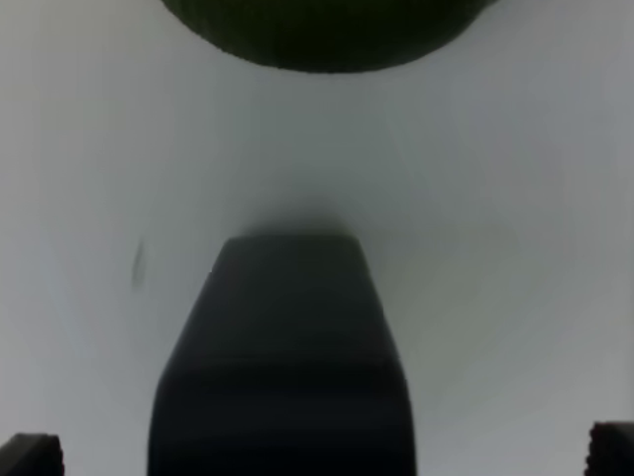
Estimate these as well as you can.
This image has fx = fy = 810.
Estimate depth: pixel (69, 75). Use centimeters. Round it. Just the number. 18
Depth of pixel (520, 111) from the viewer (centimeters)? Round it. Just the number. 19
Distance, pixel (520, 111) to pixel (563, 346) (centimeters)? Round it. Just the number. 6
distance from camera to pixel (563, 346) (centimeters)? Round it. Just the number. 20
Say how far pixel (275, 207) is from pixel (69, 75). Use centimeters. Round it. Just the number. 5
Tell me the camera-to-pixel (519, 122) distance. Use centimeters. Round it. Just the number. 19
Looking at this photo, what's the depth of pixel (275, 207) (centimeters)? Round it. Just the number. 19
